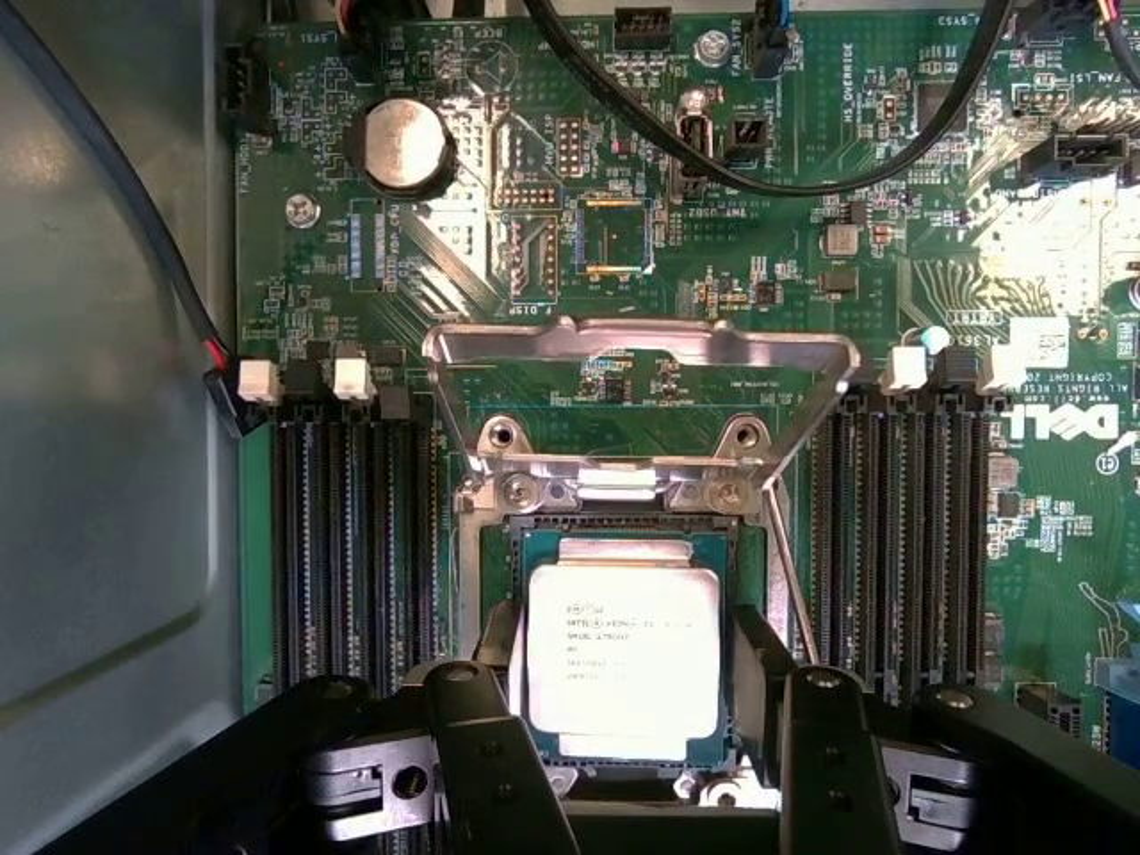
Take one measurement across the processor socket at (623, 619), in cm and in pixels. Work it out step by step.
Real size ~ 4.9 cm
Edges: (620, 759), (626, 540)
Size in the image = sqrt((626 - 620)**2 + (759 - 540)**2) = 219 px
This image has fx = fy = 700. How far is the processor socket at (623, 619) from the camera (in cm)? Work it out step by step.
Depth = focal length * real size / size in the image = 700 * 4.9 / 219 = 15.7 cm
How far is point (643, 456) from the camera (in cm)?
16.1
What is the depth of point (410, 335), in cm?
16.3
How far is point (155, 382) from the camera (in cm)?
13.9
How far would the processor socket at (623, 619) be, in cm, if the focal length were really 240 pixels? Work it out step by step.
Depth = focal length * real size / size in the image = 240 * 4.9 / 219 = 5.4 cm
